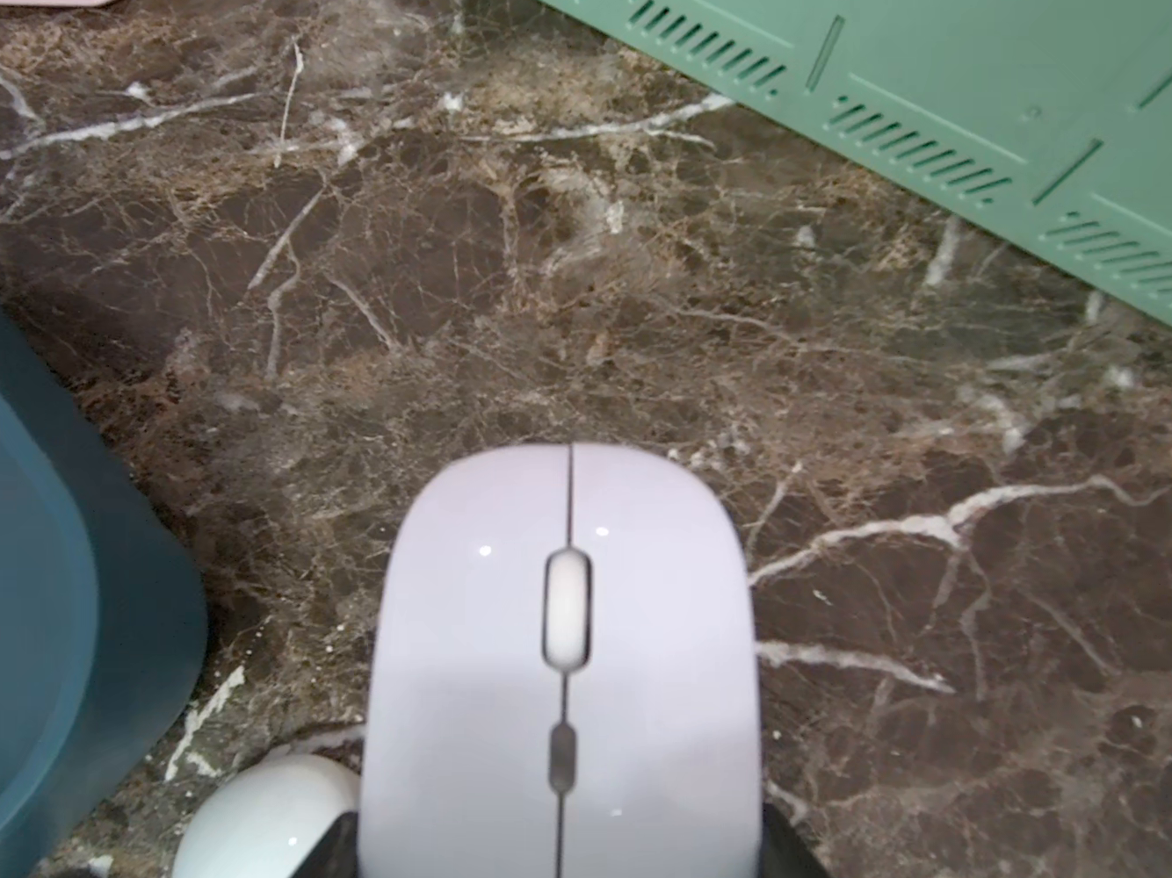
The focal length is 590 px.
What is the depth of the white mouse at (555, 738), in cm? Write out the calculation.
Physical span ≈ 5.4 cm
Opposite edges: (369, 738), (758, 738)
Apparent span = 758 - 369 = 389 px
Depth = focal length · physical span / apparent span = 590 · 5.4 / 389 = 8.2 cm
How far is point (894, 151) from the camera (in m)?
0.20
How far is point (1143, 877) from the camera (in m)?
0.17
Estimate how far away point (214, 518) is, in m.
0.20
